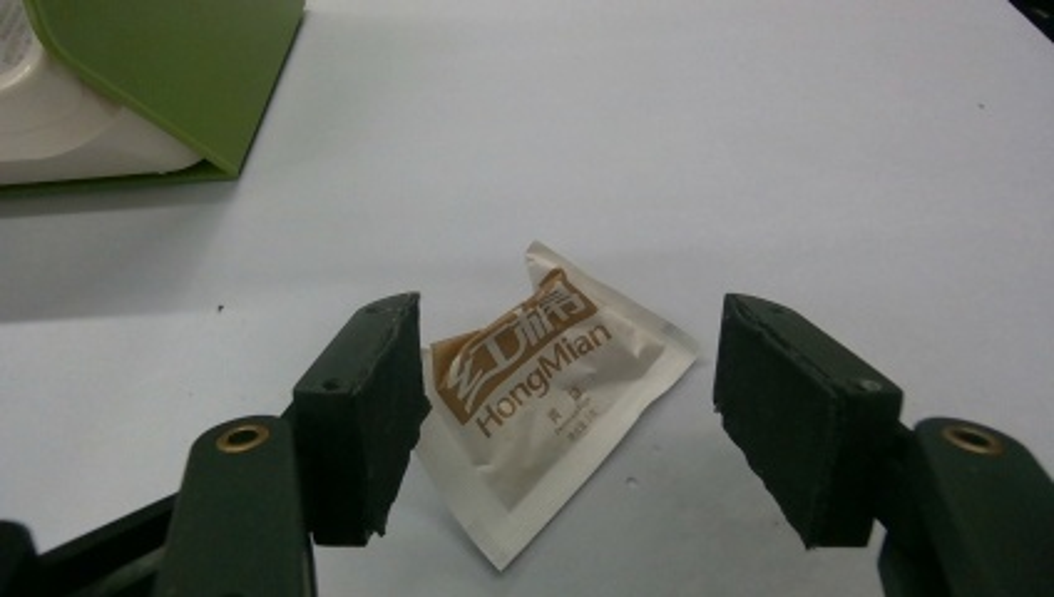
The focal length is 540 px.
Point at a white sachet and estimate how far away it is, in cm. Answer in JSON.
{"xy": [548, 399], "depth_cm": 12.5}
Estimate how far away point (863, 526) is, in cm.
7.0
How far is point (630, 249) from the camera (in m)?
0.158
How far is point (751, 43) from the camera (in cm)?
21.0
